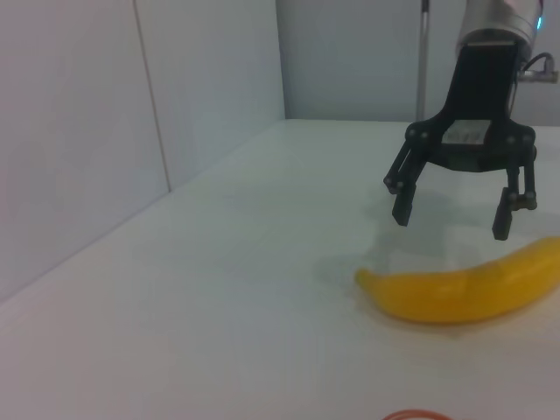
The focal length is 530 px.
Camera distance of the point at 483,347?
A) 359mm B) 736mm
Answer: A)
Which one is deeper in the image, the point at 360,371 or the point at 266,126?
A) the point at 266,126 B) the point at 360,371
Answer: A)
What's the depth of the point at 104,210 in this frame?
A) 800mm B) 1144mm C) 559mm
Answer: C)
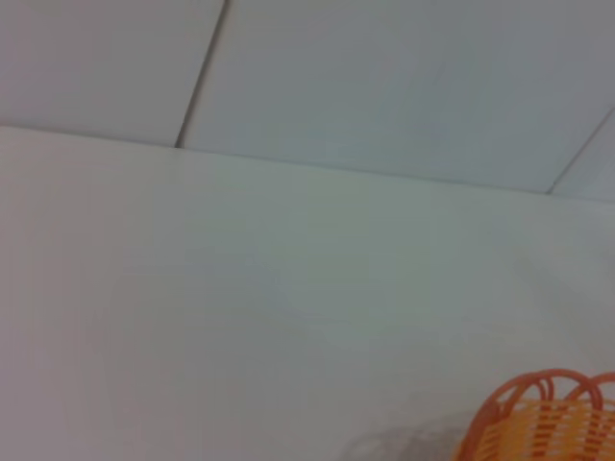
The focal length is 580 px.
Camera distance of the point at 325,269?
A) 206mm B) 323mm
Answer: B)
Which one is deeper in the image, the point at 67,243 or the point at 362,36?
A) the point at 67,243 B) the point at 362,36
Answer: B)
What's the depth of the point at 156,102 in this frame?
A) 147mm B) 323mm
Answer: B)
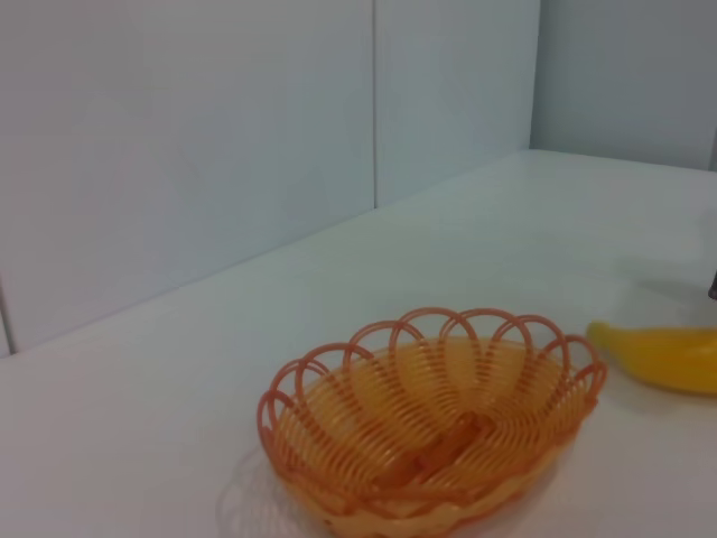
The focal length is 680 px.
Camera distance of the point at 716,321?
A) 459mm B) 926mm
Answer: A)
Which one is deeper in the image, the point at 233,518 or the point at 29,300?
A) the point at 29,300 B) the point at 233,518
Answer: A)
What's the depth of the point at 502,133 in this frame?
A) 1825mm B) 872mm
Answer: B)
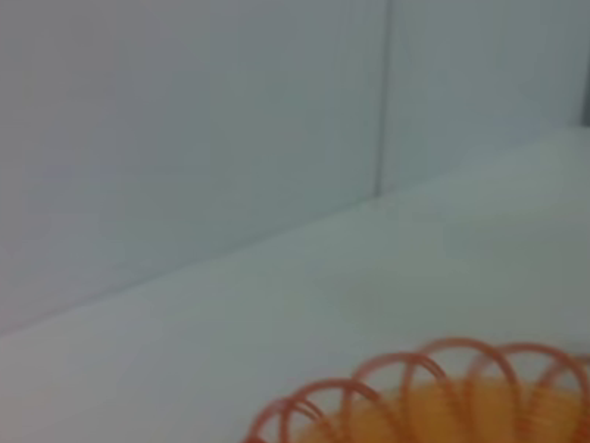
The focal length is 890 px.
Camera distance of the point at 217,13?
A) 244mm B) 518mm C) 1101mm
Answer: B)
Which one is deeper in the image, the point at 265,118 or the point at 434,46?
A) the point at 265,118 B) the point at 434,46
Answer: B)
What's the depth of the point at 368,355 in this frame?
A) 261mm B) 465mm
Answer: B)
